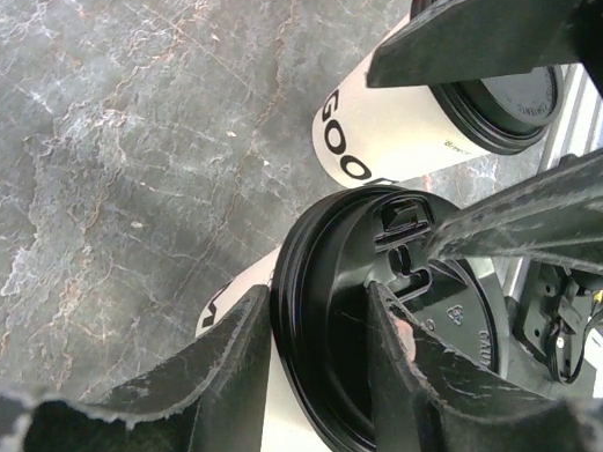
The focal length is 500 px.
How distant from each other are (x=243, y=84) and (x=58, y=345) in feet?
0.542

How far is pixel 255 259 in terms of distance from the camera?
26.1 cm

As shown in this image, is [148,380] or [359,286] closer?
[148,380]

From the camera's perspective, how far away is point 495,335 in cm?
16.8

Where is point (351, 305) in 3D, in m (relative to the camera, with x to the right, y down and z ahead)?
(0.014, 0.022, 0.139)

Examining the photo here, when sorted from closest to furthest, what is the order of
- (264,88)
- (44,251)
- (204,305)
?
(44,251), (204,305), (264,88)

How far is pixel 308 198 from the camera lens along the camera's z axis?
28.9cm

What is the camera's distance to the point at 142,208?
0.238m

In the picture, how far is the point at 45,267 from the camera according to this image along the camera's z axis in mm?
211

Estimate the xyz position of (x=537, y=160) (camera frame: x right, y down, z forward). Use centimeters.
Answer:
(20.7, -5.8, 42.9)

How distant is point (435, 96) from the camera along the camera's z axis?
20.8 cm

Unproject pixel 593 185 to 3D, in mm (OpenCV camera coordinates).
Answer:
(62, -9, 103)

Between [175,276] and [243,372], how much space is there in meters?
0.154

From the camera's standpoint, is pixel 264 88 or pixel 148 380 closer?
pixel 148 380

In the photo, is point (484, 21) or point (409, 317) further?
point (484, 21)

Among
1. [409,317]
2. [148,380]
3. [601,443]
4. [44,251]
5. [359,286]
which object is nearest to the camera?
[601,443]

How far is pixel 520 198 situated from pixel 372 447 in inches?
3.16

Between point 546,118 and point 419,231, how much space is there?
0.351 feet

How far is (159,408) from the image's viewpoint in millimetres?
67

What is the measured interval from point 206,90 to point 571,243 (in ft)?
0.668

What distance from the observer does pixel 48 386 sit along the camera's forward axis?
200mm

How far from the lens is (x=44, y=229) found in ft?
0.702

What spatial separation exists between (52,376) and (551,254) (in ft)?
0.616
